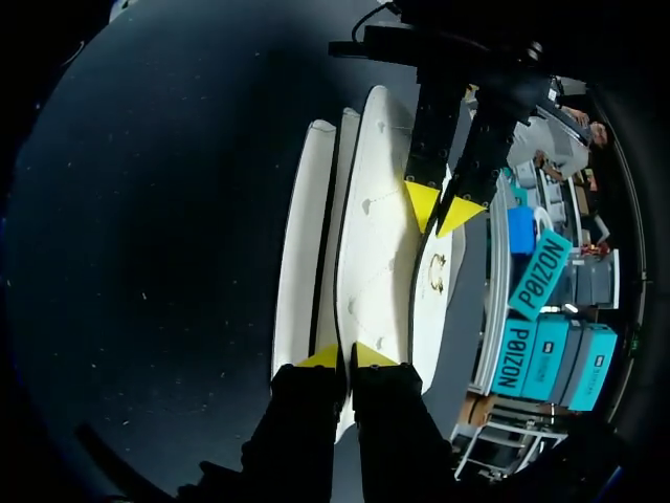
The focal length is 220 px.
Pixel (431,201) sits 12.5 cm from the camera.
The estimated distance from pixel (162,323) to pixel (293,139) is 14.0 cm.
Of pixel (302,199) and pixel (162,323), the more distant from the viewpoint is pixel (302,199).
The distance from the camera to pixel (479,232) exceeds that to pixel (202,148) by 29.6 cm.
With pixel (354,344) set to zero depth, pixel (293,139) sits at 2.9 cm.
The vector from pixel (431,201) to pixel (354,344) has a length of 9.3 cm.
